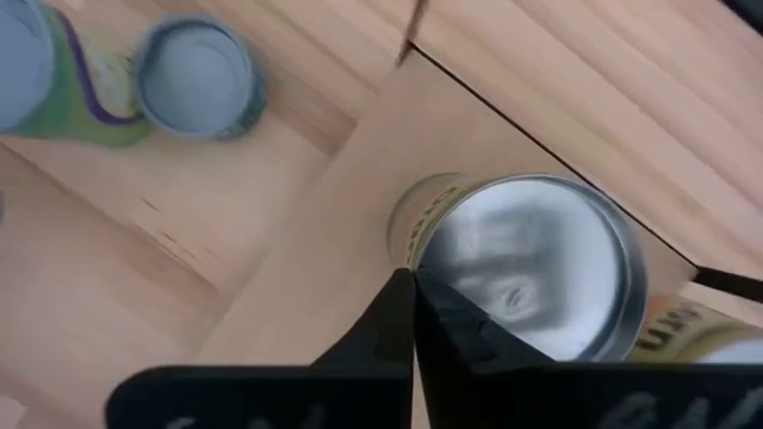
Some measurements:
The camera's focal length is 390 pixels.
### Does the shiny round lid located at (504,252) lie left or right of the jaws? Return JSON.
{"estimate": "right"}

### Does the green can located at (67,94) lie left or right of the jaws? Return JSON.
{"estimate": "left"}

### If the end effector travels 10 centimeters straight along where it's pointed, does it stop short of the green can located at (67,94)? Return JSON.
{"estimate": false}

